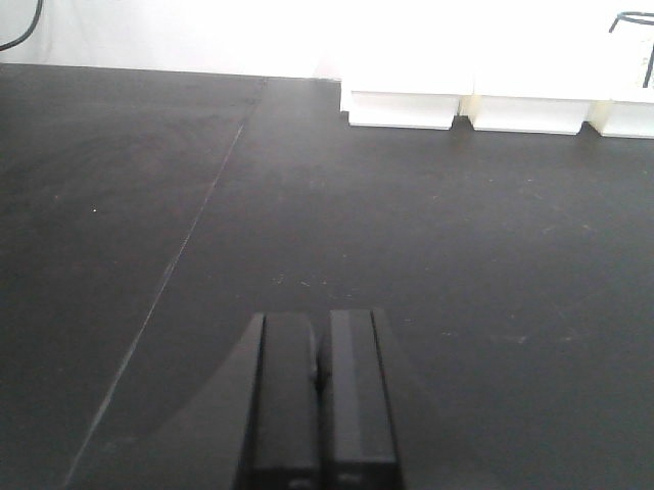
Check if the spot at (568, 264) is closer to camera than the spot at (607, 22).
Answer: Yes.
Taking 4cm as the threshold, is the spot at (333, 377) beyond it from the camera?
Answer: Yes.
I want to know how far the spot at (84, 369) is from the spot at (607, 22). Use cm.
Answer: About 76.7cm.
